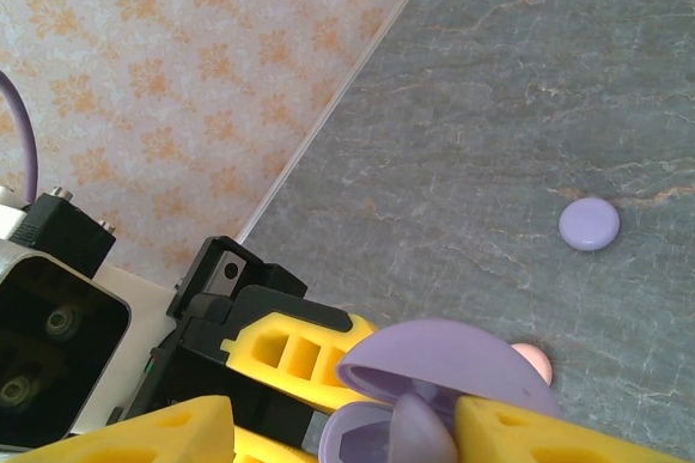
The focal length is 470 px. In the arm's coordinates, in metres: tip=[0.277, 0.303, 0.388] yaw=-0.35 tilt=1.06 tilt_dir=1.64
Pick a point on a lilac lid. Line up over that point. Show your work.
Lilac lid: at (444, 364)
Spot straight below the gripper: (374, 420)
Error right in the picture ≈ 0.020 m
Error up in the picture ≈ 0.009 m
Picture right, in the arm's axes = (cos(yaw), sin(yaw)) = (cos(-0.35), sin(-0.35)) = (0.939, -0.343)
Picture up, in the arm's axes = (-sin(yaw), cos(yaw)) = (0.343, 0.939)
Move = error right · picture right + error up · picture up = 0.020 · (0.939, -0.343) + 0.009 · (0.343, 0.939) = (0.022, 0.002) m
Goal = tip + move = (0.277, 0.303) + (0.022, 0.002) = (0.299, 0.305) m
Length of the move = √(0.022² + 0.002²) = 0.022 m
Already lined up (within 0.02 m)? 0.022 ≥ 0.02, so no
